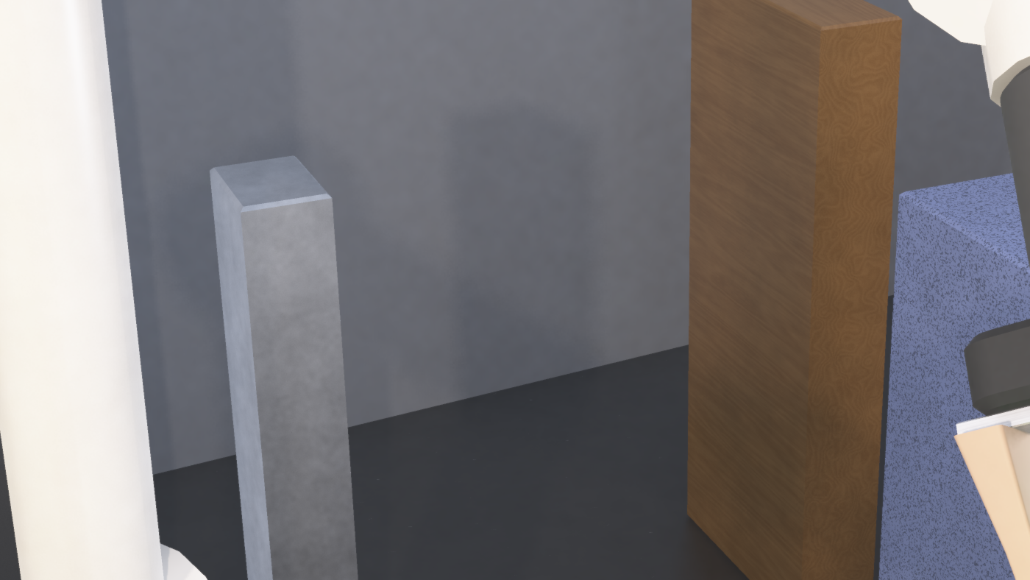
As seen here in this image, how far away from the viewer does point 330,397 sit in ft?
6.663

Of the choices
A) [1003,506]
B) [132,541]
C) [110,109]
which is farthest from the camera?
[132,541]

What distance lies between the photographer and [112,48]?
10.445ft

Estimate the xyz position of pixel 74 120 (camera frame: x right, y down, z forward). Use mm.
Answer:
(-189, -73, 846)

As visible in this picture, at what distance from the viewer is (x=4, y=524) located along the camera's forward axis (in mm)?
2254

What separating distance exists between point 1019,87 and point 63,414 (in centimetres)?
46.3

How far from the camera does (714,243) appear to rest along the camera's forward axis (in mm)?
3017

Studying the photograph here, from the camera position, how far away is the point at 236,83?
330.0cm

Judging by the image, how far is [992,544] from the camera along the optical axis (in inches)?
73.63

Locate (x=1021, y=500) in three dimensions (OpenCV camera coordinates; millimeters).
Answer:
(162, 67, 633)

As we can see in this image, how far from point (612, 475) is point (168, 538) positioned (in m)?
0.766

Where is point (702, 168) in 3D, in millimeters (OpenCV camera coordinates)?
(286, -185, 3015)

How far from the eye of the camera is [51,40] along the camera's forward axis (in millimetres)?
829

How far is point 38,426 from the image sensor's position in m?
0.896

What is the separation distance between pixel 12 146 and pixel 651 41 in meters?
2.862

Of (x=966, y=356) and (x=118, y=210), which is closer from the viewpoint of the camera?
(x=966, y=356)

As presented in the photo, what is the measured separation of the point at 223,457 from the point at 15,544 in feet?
4.167

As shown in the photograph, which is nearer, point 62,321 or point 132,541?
point 62,321

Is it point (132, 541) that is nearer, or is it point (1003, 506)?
point (1003, 506)

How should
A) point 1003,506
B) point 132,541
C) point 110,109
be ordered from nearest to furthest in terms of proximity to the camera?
1. point 1003,506
2. point 110,109
3. point 132,541

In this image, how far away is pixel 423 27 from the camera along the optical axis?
342.0cm

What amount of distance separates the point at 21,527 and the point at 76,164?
0.187m

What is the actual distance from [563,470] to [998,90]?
2824 mm
